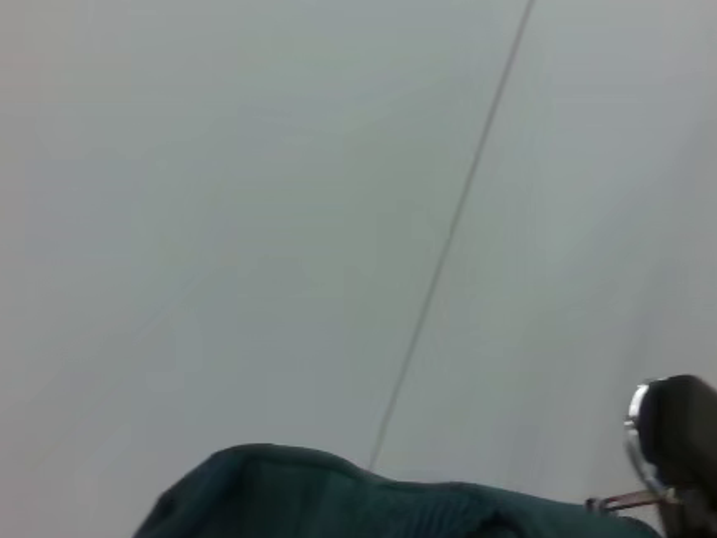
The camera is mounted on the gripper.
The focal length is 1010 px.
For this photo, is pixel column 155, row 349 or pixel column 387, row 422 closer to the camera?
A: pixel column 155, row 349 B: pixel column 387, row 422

A

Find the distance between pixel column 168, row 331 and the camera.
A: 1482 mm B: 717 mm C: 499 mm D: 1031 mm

C

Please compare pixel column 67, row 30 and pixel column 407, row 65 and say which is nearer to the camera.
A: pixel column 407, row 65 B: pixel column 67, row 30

B

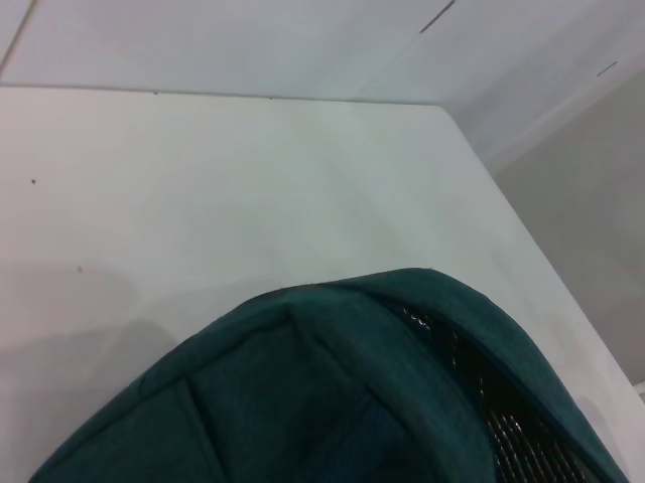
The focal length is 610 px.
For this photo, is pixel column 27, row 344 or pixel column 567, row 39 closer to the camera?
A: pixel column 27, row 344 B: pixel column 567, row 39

A

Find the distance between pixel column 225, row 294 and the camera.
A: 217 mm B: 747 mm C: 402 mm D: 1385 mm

C

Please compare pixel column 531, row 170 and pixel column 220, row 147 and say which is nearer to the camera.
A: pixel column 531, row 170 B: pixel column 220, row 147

B

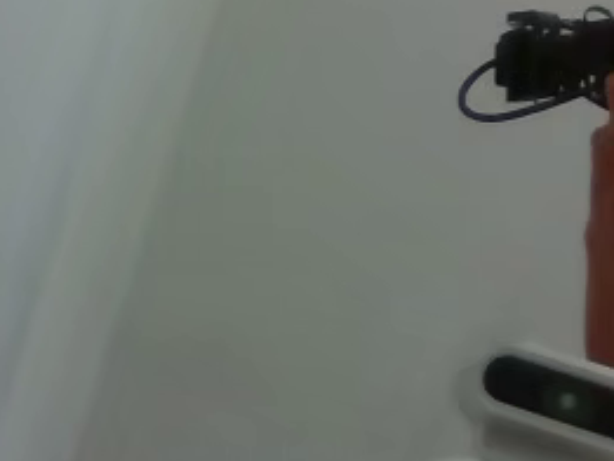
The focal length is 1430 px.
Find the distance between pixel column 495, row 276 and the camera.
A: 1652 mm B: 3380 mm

A

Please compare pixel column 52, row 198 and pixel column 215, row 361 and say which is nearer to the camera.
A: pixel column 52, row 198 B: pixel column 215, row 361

A

